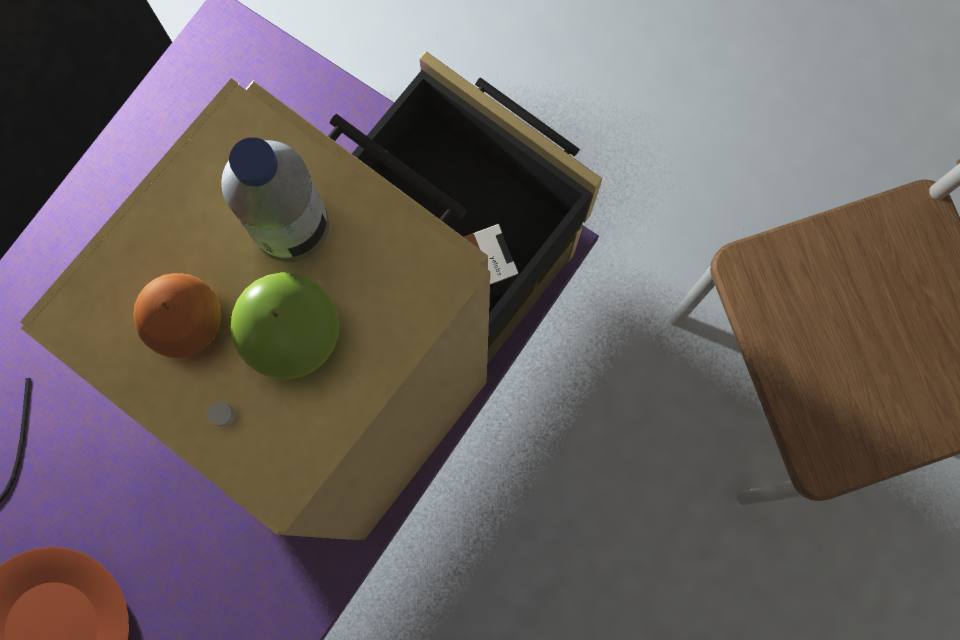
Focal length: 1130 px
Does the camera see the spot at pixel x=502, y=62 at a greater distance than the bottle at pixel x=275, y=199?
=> Yes
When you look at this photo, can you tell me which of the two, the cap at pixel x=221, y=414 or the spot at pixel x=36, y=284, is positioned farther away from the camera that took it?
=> The spot at pixel x=36, y=284
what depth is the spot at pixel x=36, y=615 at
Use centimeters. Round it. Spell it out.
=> One hundred forty-three centimetres
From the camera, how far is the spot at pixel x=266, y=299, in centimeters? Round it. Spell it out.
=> Eighty-two centimetres
